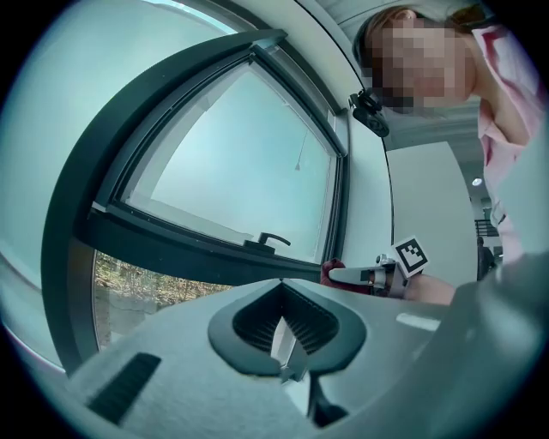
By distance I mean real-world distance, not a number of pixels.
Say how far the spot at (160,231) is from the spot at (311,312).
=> about 28.6 centimetres
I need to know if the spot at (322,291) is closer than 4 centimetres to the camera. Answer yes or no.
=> no
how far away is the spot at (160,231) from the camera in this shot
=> about 20.3 centimetres
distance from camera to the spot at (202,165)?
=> about 32.7 centimetres
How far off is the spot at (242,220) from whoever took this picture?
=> about 41.0 centimetres
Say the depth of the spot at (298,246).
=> about 59.9 centimetres
